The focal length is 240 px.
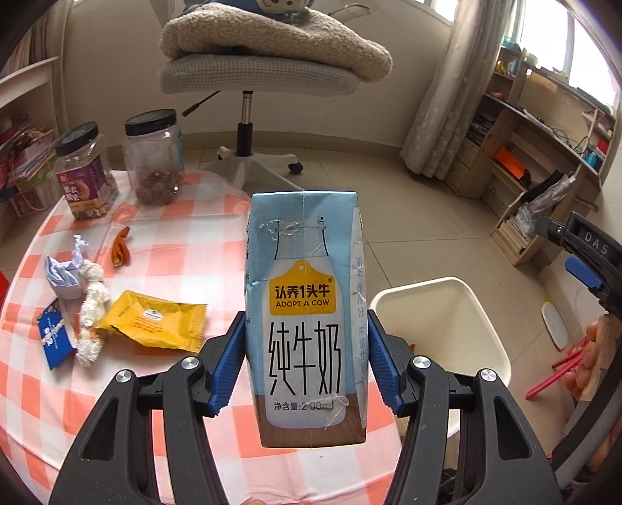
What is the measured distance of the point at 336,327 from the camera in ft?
0.314

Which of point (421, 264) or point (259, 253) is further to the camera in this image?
point (421, 264)

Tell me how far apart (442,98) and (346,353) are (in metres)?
1.358

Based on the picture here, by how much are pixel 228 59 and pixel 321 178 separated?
75.0cm

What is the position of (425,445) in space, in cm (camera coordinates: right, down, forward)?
(3.0, 4.7, 4.0)

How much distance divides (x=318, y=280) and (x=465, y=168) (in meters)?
1.552

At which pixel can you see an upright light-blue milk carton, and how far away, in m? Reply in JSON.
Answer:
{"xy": [307, 311], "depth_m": 0.097}

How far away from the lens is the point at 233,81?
0.343m

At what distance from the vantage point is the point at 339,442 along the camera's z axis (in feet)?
0.265

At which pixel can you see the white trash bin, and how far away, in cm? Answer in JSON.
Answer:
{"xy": [439, 311], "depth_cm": 39.0}

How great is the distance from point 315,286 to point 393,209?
98.9 centimetres

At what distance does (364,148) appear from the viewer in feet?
4.352

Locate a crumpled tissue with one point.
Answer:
(91, 311)

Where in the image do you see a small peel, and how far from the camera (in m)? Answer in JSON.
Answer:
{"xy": [119, 251], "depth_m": 0.268}

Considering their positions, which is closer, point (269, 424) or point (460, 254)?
point (269, 424)

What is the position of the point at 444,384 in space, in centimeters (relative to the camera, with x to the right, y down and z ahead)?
(4.6, 4.2, 6.1)

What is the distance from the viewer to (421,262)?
2.583 ft

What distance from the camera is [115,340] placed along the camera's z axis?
202 mm

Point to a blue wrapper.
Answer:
[55,338]

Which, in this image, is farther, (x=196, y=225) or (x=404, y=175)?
(x=404, y=175)

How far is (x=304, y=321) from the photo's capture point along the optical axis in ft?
0.315

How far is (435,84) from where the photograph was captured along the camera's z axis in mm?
890

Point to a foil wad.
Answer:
(64, 268)
